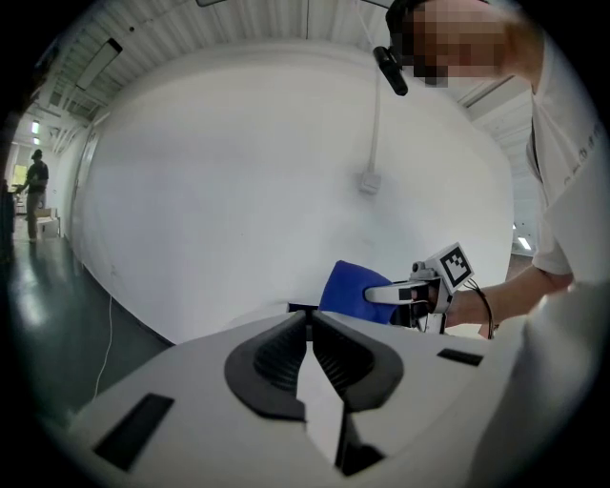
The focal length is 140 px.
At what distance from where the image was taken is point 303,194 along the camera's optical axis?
1.994 ft

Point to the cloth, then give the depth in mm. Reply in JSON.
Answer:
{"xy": [353, 287], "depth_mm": 235}

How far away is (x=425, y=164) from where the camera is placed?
1.994 ft

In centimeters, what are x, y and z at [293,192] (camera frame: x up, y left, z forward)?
(21.5, 5.5, 60.6)

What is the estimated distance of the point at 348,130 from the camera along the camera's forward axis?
0.586 metres

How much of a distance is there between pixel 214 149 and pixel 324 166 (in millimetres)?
554

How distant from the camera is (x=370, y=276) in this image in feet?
0.779

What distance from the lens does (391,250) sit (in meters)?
0.636

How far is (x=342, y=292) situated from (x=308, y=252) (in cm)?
39.3

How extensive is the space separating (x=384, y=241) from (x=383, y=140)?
0.519 meters

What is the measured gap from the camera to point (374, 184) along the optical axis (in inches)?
22.31

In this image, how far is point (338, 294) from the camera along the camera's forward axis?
0.797ft

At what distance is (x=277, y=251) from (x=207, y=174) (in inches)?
20.38

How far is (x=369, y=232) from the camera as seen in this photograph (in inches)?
24.69

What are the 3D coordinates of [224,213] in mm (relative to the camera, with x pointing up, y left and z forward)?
(127, 375, 608)
